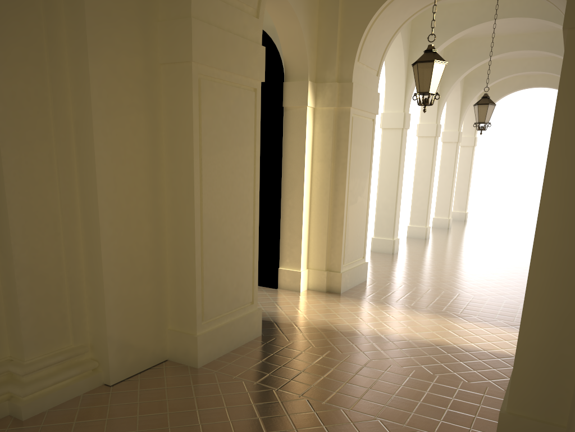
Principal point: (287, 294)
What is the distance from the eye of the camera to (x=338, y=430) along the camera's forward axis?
488cm

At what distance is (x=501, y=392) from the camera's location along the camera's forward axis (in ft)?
19.1

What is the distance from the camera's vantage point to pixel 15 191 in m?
4.68

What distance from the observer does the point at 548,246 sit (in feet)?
13.2

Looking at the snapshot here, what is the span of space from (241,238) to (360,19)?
196 inches

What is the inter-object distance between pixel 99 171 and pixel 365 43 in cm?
615

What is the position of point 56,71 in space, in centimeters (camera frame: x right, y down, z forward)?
(-226, -218, 481)

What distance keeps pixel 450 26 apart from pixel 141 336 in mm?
11703

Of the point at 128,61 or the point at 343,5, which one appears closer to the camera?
the point at 128,61

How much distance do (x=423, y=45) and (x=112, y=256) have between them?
11384 mm

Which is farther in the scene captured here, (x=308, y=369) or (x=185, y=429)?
(x=308, y=369)

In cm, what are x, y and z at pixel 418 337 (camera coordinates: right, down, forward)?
(203, 66, 762)

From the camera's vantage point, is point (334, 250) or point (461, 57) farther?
point (461, 57)

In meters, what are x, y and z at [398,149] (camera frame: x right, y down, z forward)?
(3.17, -4.11, 13.99)

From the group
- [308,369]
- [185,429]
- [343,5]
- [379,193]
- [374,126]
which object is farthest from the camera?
[379,193]

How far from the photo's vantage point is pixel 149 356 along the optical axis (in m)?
6.13

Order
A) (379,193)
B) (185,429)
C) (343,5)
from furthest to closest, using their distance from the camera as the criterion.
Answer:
1. (379,193)
2. (343,5)
3. (185,429)

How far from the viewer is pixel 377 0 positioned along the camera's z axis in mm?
8531

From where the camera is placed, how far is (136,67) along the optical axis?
17.3 feet

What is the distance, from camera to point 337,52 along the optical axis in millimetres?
8988

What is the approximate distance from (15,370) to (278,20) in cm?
711

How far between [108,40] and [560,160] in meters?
4.34

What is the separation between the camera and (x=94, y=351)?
5.66 m
